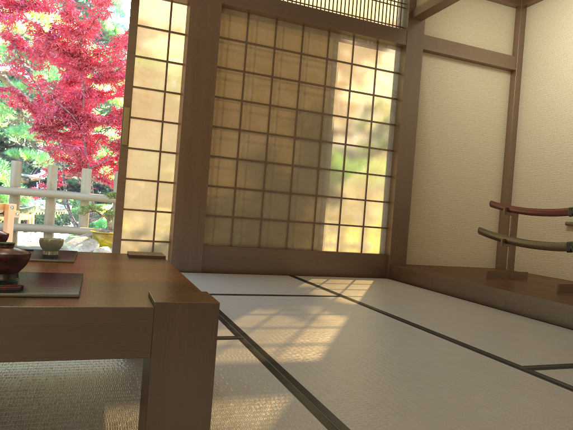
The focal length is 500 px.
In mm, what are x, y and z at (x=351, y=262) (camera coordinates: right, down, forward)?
(603, 441, 4628)

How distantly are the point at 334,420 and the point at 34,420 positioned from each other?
2.45 ft

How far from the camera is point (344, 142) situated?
4.62 metres

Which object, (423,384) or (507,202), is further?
(507,202)

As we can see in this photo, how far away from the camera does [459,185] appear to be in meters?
5.07

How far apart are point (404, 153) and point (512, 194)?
1.38 meters

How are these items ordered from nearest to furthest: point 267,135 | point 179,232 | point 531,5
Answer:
point 179,232, point 267,135, point 531,5

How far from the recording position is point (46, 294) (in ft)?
3.22

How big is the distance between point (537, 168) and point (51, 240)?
4.70 m

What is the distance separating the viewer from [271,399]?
1441mm

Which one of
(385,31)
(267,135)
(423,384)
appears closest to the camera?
(423,384)

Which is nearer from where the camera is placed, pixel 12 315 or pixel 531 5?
pixel 12 315

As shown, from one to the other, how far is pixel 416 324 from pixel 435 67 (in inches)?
124

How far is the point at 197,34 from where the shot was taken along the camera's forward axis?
4.01 metres

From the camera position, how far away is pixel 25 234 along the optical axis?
924cm

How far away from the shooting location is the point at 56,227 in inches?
241

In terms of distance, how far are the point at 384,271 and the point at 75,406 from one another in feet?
12.4

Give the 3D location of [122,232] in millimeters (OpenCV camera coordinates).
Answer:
(-1341, 144, 4051)

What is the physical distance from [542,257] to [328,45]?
289cm

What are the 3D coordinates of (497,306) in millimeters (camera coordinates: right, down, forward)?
(1468, 638, 3458)

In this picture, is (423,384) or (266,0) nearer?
(423,384)

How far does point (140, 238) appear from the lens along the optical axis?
4.10m

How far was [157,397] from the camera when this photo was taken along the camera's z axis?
0.98 meters
